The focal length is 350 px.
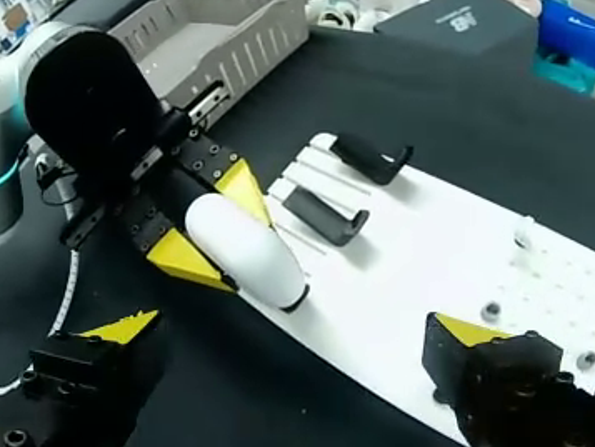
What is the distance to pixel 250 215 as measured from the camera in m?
0.134

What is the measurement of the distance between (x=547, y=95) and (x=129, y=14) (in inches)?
47.17

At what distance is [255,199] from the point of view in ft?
0.498

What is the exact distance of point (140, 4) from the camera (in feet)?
3.082

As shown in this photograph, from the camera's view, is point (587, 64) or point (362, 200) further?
point (587, 64)

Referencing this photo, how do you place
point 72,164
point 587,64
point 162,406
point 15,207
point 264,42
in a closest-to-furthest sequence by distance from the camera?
point 72,164 → point 162,406 → point 15,207 → point 264,42 → point 587,64

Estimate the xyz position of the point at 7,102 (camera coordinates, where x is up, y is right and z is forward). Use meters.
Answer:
(0.097, -0.254, 0.215)

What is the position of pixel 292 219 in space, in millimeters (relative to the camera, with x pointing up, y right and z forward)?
(3, -4, 278)

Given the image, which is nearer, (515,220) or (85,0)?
(515,220)

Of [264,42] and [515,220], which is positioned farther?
[264,42]

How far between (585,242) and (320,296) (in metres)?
0.209

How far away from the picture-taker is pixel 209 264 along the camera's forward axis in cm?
14.1

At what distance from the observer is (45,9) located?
1939mm

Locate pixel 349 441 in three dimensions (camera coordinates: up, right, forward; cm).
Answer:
(-14.0, 3.2, 19.2)

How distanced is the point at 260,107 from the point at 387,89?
14.1 centimetres

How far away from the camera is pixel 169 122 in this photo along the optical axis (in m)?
0.179

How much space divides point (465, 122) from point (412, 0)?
1.971 ft

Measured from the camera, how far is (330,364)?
0.219m

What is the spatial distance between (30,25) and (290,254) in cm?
336.2

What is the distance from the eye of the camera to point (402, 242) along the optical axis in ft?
0.794

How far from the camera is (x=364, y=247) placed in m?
0.249

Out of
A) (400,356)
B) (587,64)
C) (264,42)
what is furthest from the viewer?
(587,64)

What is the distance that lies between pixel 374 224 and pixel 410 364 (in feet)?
0.346
